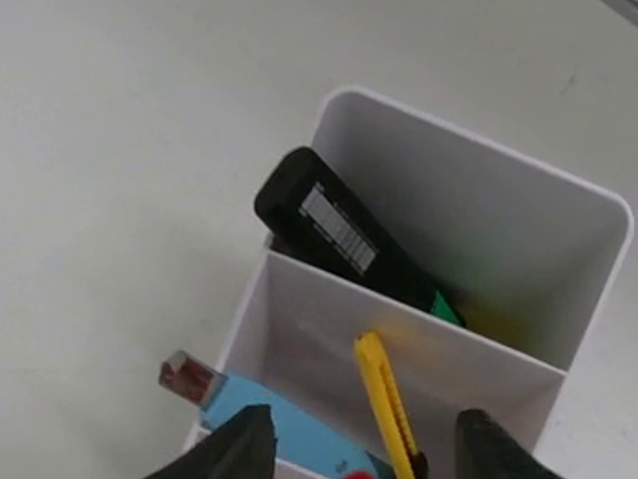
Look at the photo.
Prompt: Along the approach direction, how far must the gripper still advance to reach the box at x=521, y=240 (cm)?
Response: 8.9 cm

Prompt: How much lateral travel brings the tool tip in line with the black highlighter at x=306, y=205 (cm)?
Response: 1.7 cm to the left

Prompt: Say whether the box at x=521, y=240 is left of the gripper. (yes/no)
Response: no

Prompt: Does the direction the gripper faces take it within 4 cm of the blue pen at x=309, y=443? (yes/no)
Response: no

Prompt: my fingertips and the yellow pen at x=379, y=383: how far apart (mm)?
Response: 72 mm

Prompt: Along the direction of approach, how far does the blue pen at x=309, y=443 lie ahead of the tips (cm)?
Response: 3.4 cm

